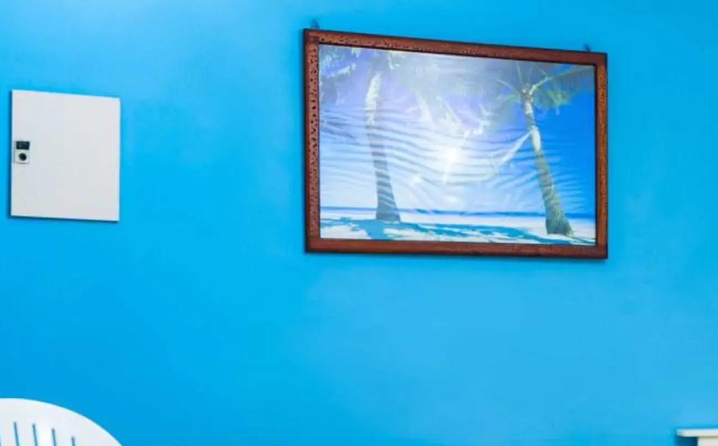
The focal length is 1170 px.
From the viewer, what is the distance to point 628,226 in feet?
13.2

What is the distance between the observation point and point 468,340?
3.88m

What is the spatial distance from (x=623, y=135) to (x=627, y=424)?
3.34 ft

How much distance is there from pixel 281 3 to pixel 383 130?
52 centimetres

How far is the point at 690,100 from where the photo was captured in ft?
13.5

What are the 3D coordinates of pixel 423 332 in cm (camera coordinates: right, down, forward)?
(22, 36, 385)

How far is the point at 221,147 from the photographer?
375 cm

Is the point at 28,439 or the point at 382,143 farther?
the point at 382,143

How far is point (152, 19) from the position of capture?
3723 mm

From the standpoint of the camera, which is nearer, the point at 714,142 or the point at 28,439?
the point at 28,439

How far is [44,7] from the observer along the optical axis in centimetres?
364

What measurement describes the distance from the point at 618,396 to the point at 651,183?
2.50ft

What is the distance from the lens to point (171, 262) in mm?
3686

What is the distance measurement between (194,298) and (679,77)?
73.7 inches

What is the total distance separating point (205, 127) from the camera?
12.3ft

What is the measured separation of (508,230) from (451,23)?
73 cm

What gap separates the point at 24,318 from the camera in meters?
3.56

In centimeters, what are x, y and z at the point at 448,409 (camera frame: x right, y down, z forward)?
(30, 62, 385)

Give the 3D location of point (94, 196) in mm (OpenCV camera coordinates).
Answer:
(-791, -78, 3623)

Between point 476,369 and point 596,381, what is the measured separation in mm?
437

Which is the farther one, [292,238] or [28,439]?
[292,238]
